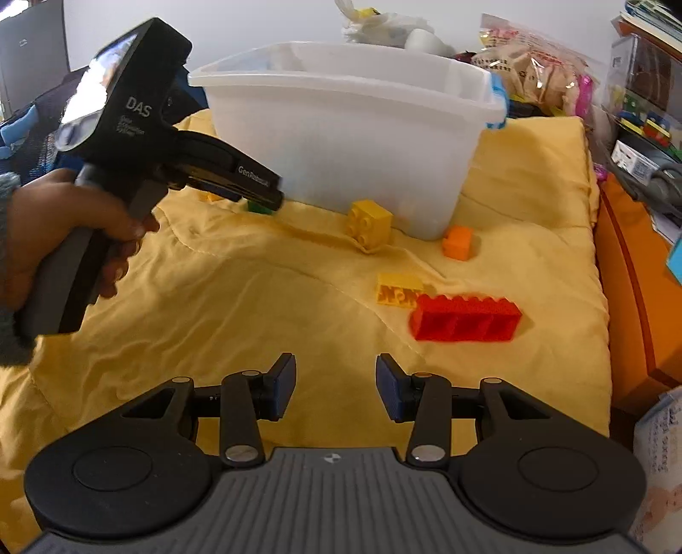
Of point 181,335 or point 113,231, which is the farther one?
point 181,335

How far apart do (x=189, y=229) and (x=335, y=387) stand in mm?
197

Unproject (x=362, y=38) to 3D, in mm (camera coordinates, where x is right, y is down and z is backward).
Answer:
(48, -493, -489)

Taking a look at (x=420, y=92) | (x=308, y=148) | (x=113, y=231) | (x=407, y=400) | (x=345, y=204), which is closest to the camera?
(x=407, y=400)

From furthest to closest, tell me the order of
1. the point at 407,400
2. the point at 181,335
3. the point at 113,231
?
the point at 181,335 → the point at 113,231 → the point at 407,400

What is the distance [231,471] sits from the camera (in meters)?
0.050

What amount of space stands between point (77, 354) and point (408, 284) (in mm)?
254

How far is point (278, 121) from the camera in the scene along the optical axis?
0.237 m

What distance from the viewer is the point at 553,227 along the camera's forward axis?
28.8cm

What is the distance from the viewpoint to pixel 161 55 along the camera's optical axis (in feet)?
0.401

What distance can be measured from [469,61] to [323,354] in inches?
22.73

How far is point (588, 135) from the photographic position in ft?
1.284

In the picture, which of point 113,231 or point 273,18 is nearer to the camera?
point 113,231

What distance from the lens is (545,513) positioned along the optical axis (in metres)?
0.034

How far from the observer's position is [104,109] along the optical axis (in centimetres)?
11.2

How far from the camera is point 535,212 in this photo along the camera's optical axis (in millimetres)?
304

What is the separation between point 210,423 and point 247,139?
0.241m

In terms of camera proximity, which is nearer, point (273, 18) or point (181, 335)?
point (181, 335)

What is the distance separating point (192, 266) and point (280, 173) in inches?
4.74

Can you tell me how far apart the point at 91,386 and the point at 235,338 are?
0.114 metres

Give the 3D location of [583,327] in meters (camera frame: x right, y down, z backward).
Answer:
(0.194, 0.032, -0.196)

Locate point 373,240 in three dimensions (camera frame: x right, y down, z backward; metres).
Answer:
(0.029, -0.038, -0.256)

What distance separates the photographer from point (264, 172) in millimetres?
205
